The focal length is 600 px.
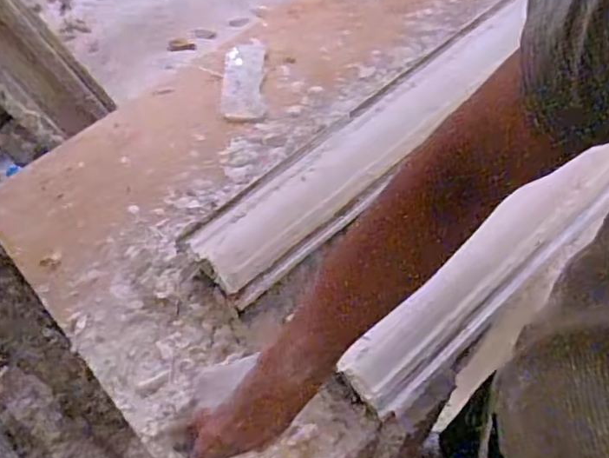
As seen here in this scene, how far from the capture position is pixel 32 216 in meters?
0.819

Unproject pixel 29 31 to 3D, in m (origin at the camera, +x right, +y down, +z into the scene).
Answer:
(-0.455, -0.325, 0.989)

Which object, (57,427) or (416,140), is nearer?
(416,140)

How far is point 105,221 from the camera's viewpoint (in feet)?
2.647

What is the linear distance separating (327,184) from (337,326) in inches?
11.03

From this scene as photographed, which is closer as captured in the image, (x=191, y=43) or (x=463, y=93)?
(x=463, y=93)

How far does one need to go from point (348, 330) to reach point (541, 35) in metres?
0.281

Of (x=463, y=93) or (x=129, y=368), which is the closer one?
(x=129, y=368)

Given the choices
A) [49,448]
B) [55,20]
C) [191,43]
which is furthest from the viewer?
[55,20]

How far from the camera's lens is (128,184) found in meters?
0.829

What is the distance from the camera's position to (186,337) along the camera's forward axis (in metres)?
0.714

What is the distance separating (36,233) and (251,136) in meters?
0.325

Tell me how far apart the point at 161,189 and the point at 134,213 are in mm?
49

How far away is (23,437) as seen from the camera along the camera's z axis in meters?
1.306

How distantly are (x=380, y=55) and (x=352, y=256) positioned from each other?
1.841ft

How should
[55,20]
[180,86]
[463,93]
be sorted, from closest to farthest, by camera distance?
1. [463,93]
2. [180,86]
3. [55,20]

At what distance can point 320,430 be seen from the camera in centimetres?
65.0

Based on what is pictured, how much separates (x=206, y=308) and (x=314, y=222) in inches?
6.52

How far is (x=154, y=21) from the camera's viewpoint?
251.0 cm

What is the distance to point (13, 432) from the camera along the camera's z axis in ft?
4.300

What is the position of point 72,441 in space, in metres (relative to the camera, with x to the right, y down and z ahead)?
(-0.518, 0.473, 1.342)

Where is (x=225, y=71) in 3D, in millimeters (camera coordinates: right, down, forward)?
(-125, -247, 945)

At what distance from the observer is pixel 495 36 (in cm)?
88.9
